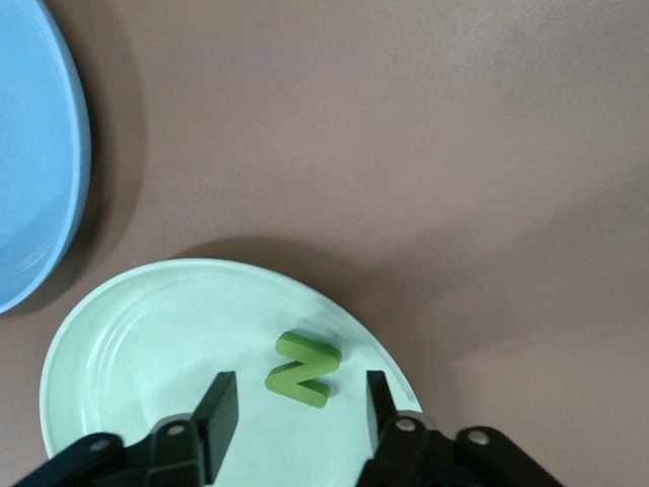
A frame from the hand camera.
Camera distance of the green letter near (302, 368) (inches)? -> Around 7.5 in.
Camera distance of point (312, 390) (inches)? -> Around 7.5 in.
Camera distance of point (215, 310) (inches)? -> Around 7.7 in.
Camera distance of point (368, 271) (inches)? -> Around 7.2 in.
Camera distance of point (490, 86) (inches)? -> Around 6.2 in.
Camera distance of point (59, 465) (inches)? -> Around 3.8 in.
